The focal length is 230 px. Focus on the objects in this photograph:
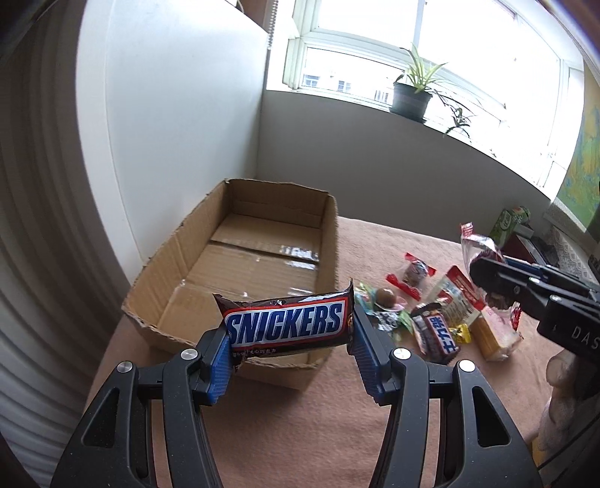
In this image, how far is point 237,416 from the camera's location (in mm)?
151

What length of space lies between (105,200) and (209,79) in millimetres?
231

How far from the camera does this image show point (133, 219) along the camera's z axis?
19.1 centimetres

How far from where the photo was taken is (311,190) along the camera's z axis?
0.35m

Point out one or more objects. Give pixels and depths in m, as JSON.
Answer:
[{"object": "cardboard box", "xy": [240, 270], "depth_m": 0.278}, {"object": "pink tablecloth", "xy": [300, 432], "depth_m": 0.147}]

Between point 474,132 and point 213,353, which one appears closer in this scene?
point 213,353

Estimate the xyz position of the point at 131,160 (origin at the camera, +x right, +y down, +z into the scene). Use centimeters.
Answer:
(-15.2, -8.2, 16.3)

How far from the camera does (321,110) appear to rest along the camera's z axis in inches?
25.60

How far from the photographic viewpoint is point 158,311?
208mm

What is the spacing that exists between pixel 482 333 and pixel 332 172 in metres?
0.69

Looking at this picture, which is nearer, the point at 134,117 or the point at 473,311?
the point at 134,117

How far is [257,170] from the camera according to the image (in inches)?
31.46

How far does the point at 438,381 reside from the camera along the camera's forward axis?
0.06 meters

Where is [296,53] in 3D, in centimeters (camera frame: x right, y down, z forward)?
(0.4, -116.2, 100.3)

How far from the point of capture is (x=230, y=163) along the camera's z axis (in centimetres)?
48.6

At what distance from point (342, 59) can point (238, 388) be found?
5.262 ft

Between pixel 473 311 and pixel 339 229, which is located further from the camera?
pixel 339 229

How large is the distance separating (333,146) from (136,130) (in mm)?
676
